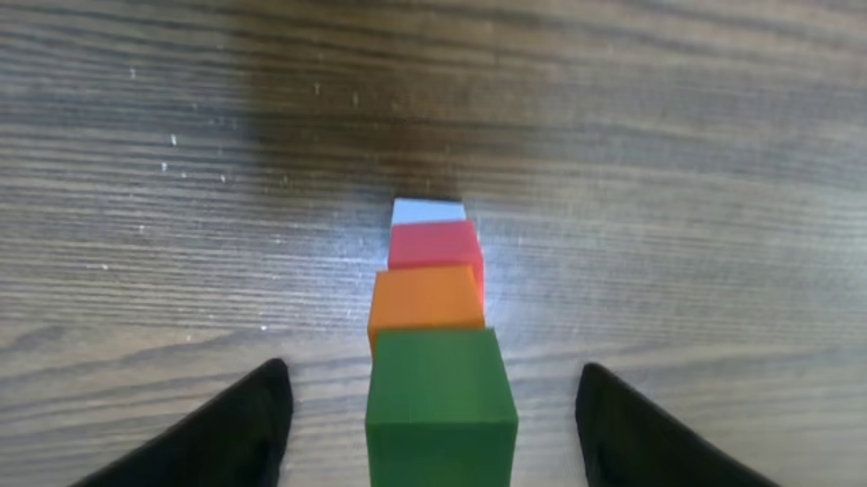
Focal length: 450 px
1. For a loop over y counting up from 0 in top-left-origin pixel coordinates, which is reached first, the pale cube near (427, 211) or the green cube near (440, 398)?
The pale cube.
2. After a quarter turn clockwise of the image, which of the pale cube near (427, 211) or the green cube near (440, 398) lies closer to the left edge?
The green cube.
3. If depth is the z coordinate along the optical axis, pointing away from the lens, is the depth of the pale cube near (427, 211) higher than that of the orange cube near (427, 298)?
Yes.
